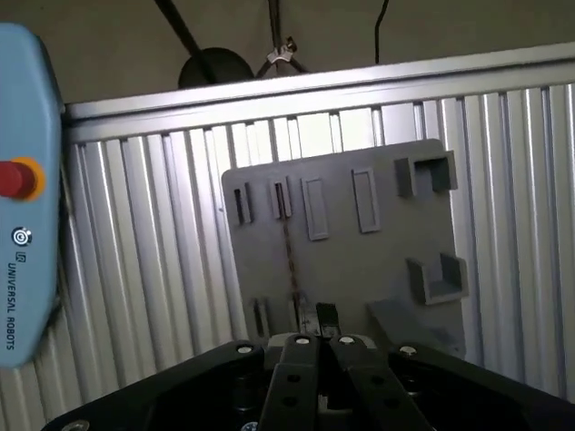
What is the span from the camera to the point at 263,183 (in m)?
0.33

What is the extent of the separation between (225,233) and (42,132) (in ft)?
0.57

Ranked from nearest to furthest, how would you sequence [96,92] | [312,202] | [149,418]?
[149,418] → [312,202] → [96,92]

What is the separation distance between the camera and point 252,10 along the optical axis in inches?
42.51

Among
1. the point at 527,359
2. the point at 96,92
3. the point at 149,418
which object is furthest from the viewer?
the point at 96,92

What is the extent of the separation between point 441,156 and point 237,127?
0.18 metres

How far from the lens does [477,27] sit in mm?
1073

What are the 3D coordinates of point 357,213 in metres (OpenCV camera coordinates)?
(0.064, -0.002, 0.332)

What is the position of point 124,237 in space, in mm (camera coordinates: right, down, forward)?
(-155, 21, 342)

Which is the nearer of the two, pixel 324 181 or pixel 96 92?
pixel 324 181

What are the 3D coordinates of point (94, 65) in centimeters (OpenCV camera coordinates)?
(-58.4, -45.2, 107.7)

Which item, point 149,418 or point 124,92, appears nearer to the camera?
point 149,418

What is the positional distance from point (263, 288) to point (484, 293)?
0.21 m

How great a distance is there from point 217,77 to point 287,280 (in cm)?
91.4

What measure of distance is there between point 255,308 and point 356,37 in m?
1.00

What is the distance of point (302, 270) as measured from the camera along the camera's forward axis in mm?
337

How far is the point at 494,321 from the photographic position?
348 millimetres

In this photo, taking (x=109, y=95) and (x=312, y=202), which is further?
(x=109, y=95)

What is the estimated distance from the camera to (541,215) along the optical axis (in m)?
0.34

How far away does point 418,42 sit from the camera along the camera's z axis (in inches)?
42.37

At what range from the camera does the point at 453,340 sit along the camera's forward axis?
31.9 cm

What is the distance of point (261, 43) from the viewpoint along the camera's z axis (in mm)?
1085

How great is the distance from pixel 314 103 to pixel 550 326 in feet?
1.03
